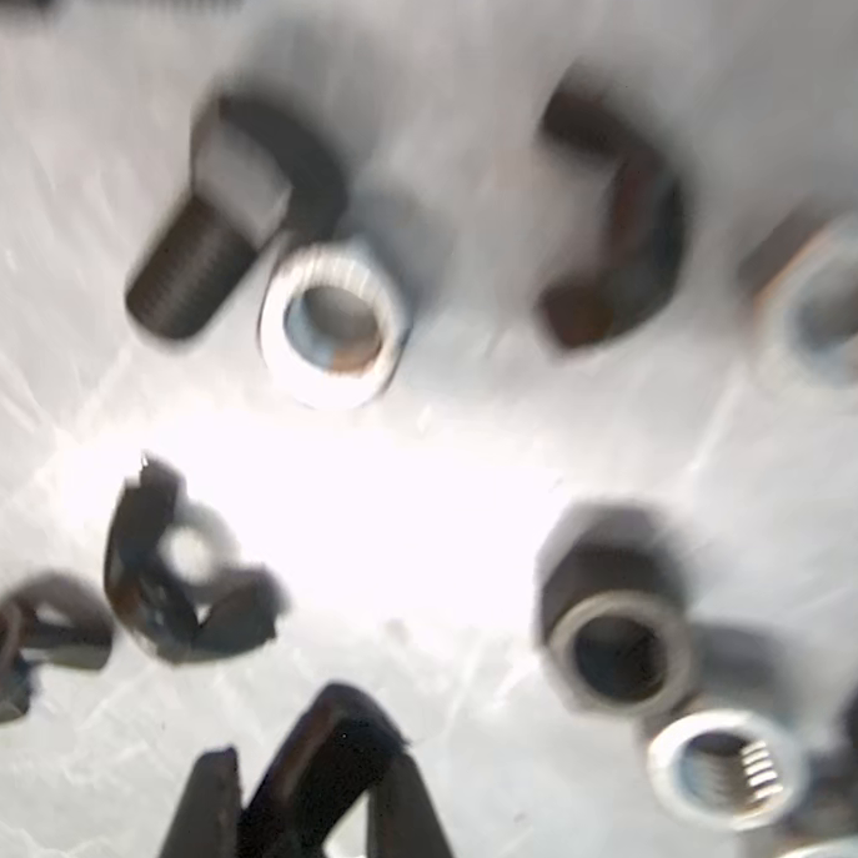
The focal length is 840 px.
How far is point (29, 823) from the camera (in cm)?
20.0
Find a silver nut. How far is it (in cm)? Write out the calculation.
Location: (337, 310)
Opposite edges: (318, 245), (350, 408)
Size in pixels = sqrt((350 - 318)^2 + (408 - 245)^2) = 166 px
Real size: about 2.6 cm
Distance from the camera = focal length * real size / size in pixels = 840 * 2.6 / 166 = 13.2 cm
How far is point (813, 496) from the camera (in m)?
0.14
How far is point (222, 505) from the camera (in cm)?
16.3
